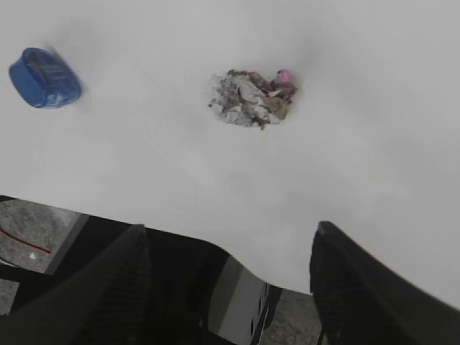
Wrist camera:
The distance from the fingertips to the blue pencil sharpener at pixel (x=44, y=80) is 167 millimeters.
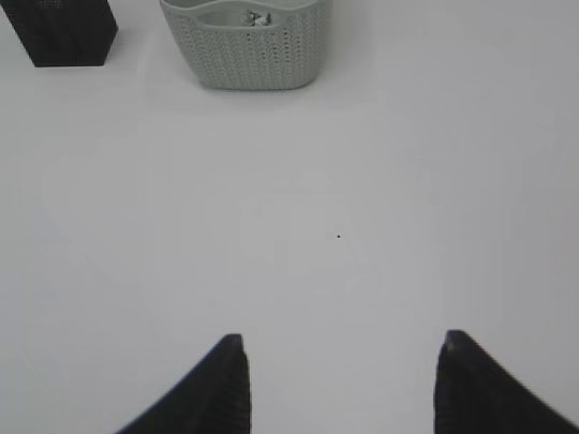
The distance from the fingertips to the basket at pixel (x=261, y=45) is 408 millimeters.
